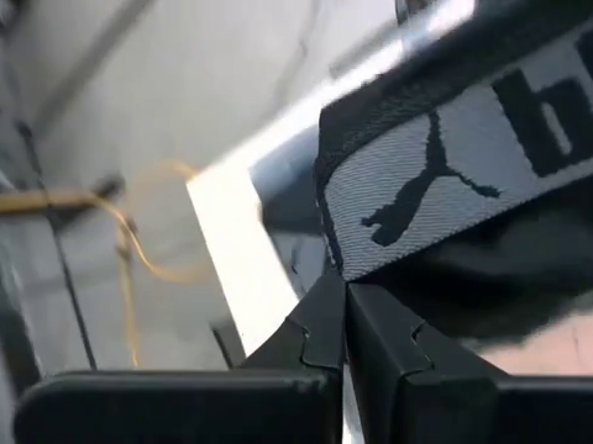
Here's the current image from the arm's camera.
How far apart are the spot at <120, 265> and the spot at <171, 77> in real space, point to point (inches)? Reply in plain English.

Between the spot at <120, 265> and the spot at <171, 77>, the distance is 38.2 in.

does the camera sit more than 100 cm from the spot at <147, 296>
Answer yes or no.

yes

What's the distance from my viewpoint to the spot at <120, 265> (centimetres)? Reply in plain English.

The z-distance from the camera to the spot at <120, 265> is 204.0 cm.

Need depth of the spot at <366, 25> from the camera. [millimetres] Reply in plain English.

Seen from the camera, the spot at <366, 25> lies at a depth of 1199 mm.

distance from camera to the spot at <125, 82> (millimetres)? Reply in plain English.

The spot at <125, 82> has a depth from the camera of 1914 mm.

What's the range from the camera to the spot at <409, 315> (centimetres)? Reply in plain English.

The camera is separated from the spot at <409, 315> by 7.6 cm.

